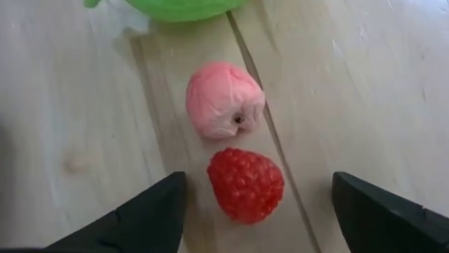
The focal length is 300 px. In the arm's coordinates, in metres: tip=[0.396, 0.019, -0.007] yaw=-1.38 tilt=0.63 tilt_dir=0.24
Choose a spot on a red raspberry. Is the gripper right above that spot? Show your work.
Red raspberry: at (245, 183)
Going straight down, the gripper lands at: (267, 184)
Offset right in the picture ≈ -0.008 m
Offset up in the picture ≈ 0.000 m
Picture right, in the arm's axes = (cos(yaw), sin(yaw)) = (cos(-1.38), sin(-1.38)) = (0.190, -0.982)
Picture up, in the arm's axes = (-sin(yaw), cos(yaw)) = (0.982, 0.190)
Move = offset right × picture right + offset up × picture up = -0.008 × (0.190, -0.982) + 0.000 × (0.982, 0.190) = (-0.002, 0.008) m
Goal = tip + move = (0.396, 0.019) + (-0.002, 0.008) = (0.394, 0.027) m
Length of the move = √((-0.002)² + 0.008²) = 0.008 m
Lined up (within 0.02 m)? 0.008 < 0.02, so yes
